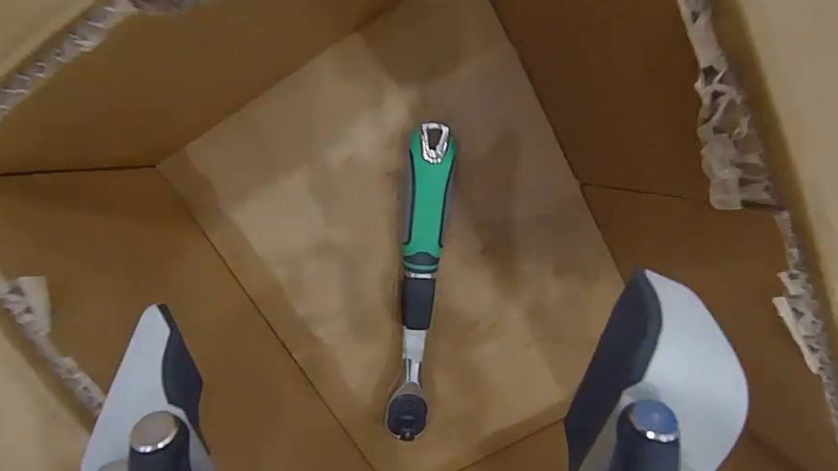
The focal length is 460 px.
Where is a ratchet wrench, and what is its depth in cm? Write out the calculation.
Position in the image: (418, 254)
Opposite edges: (408, 441), (435, 120)
Size in the image = sqrt((435 - 408)^2 + (441 - 120)^2) = 322 px
Physical size ≈ 20.0 cm
Distance = focal length * physical size / size in the image = 460 * 20.0 / 322 = 28.6 cm
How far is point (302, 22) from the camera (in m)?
0.203
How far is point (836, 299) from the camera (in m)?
0.142
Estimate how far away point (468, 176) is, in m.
0.288
